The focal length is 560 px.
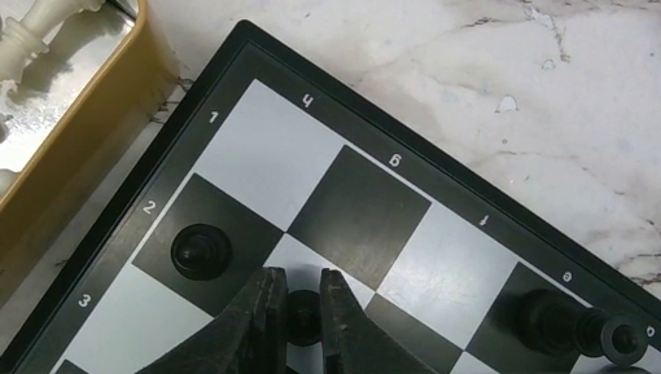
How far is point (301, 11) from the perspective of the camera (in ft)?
0.618

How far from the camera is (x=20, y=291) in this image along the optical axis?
0.546 ft

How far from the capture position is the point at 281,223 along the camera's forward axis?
0.163 m

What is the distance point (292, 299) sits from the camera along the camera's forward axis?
6.20 inches

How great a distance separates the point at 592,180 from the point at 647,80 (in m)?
0.042

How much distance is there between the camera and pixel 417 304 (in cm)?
16.5

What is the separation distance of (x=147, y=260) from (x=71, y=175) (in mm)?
31

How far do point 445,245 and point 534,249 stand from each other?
0.028 m

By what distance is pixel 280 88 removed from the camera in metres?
0.168

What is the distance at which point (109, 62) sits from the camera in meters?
0.129

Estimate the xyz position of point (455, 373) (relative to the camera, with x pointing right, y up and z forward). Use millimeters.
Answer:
(37, -55, 164)

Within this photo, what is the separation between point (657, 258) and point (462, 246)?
78 mm

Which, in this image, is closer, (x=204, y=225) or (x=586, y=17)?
(x=204, y=225)

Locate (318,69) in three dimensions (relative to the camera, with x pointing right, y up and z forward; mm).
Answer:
(-4, 35, 170)

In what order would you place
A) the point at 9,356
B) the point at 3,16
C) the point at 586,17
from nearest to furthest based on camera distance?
the point at 9,356 → the point at 3,16 → the point at 586,17

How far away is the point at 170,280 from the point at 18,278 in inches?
1.81

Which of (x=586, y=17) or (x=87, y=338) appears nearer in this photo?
(x=87, y=338)

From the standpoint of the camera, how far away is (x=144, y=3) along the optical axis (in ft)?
0.431

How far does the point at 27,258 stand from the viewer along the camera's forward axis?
0.516ft

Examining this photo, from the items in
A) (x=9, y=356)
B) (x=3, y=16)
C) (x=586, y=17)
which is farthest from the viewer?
(x=586, y=17)

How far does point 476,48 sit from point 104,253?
0.136 metres

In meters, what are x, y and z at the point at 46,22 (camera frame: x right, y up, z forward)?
(-0.083, 0.048, 0.164)
